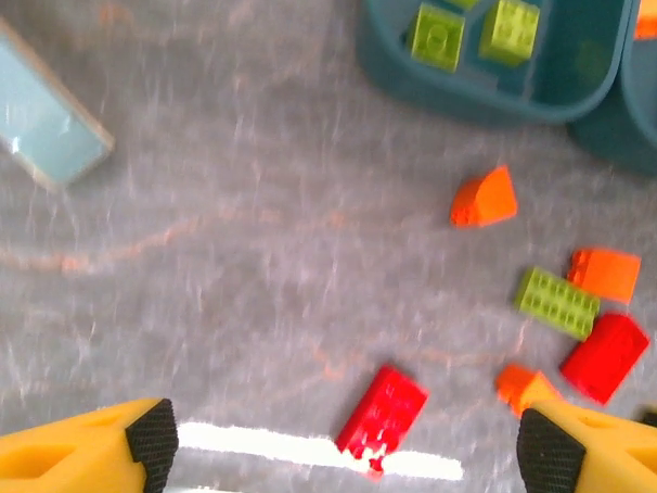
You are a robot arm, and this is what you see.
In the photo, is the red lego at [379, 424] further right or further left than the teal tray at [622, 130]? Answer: left
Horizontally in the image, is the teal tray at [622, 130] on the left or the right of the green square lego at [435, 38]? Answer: right
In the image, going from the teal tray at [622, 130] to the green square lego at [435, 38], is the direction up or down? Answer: up
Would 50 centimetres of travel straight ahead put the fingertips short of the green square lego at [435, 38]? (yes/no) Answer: No
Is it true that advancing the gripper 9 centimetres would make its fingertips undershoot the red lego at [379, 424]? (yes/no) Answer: Yes
